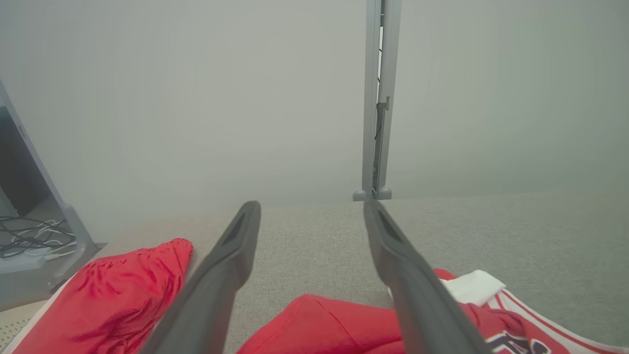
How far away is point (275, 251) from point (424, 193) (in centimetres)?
57.7

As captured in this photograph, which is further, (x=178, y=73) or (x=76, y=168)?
(x=76, y=168)

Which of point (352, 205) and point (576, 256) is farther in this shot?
point (352, 205)

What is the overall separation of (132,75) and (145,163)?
0.244m

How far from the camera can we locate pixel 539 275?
28.1cm

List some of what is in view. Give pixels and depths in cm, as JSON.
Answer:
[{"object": "shorts", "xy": [116, 299], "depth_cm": 25.5}, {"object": "jersey", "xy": [337, 331], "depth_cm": 20.1}]

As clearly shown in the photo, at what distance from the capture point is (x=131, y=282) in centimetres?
28.4

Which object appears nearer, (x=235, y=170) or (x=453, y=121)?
(x=453, y=121)

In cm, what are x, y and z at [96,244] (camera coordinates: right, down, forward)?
(-78.6, 24.2, 90.1)

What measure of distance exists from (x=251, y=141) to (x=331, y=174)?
24.1cm

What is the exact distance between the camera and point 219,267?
7.1 cm

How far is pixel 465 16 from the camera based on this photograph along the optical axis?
57.7 centimetres

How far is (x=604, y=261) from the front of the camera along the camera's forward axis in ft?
0.955

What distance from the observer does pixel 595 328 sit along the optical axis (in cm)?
21.8

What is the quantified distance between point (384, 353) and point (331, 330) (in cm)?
4.4

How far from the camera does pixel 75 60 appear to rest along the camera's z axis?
632 millimetres

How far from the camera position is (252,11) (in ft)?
1.915

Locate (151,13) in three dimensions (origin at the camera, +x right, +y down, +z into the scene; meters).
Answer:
(-0.370, -0.371, 0.589)
